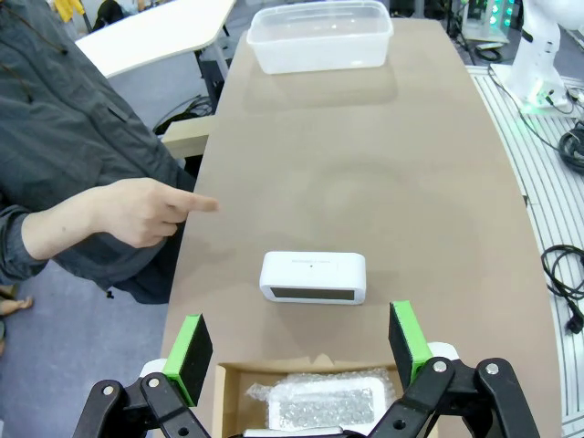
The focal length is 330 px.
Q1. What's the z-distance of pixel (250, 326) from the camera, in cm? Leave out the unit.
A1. 45.6

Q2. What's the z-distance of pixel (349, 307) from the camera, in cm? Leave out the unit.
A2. 44.9

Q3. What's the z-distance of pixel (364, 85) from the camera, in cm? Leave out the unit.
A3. 67.7

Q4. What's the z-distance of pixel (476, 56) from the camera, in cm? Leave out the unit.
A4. 206.0

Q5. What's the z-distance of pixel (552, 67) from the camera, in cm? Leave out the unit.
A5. 67.6

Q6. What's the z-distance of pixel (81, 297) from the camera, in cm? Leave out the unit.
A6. 161.0

